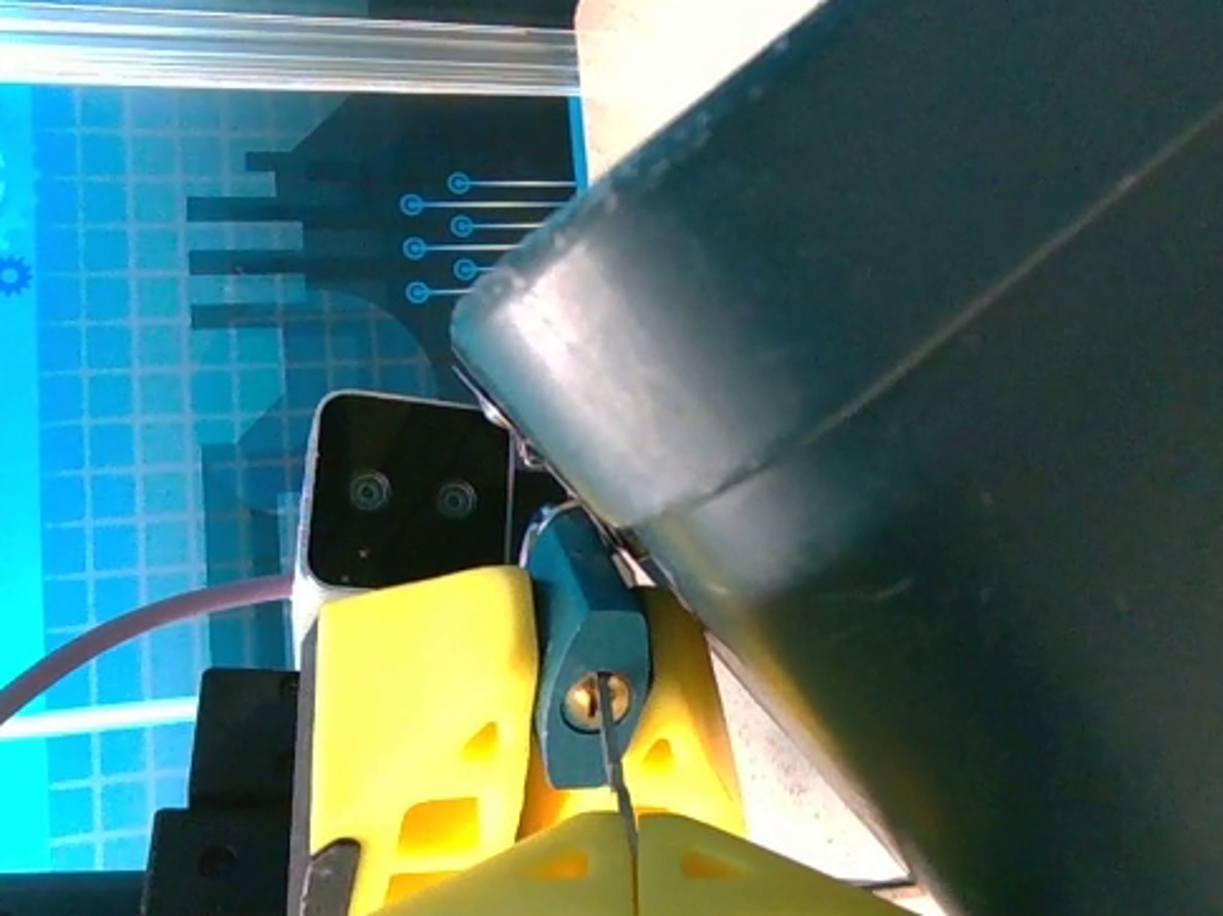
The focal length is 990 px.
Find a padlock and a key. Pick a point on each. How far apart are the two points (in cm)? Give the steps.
Padlock: at (578, 642), depth ≈ 10.9 cm
Key: at (614, 750), depth ≈ 11.2 cm
Difference across the image ≈ 1.3 cm
Depth difference = 11.2 − 10.9 = 0.3 cm
Straight-line distance = √(difference across the image² + depth difference²) = √(1.3² + 0.3²) = 1.3 cm
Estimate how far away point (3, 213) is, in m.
0.720
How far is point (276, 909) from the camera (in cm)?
16.2
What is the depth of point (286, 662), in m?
0.722
